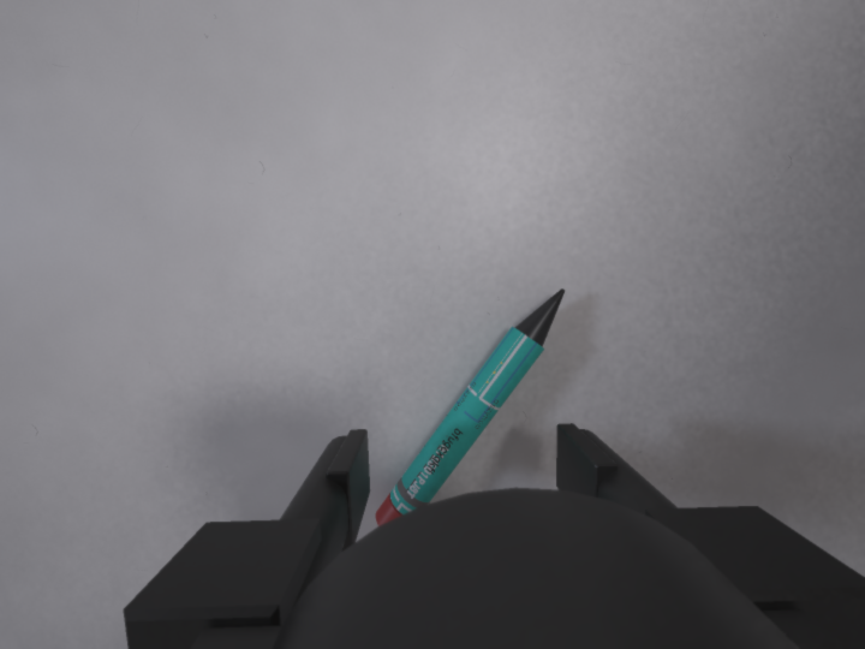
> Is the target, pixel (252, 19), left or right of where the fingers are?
left
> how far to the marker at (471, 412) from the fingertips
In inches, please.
0.8 in
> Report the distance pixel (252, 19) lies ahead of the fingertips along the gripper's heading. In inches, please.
1.0 in
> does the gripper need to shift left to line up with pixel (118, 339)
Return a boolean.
true
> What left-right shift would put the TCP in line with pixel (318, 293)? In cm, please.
left 5.7 cm
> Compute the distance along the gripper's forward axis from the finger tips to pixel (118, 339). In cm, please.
3.0 cm
